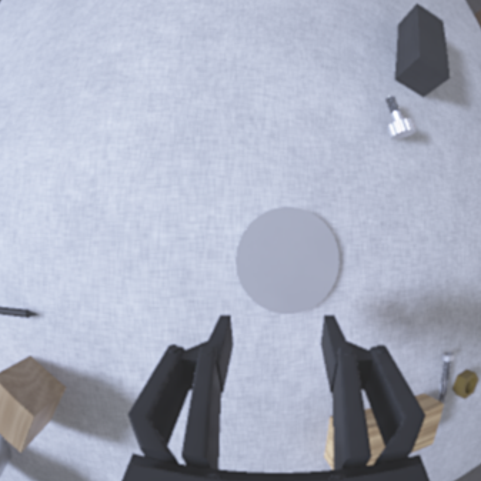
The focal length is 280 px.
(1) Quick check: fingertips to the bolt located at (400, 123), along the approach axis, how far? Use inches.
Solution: 5.8in
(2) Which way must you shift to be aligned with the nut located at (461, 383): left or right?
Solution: right
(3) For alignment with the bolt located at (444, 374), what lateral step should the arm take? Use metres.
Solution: right by 0.193m
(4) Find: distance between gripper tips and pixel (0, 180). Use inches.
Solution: 11.4in
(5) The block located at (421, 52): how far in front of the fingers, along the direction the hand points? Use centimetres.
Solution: 16.4cm
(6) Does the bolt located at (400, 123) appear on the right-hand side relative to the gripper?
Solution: yes
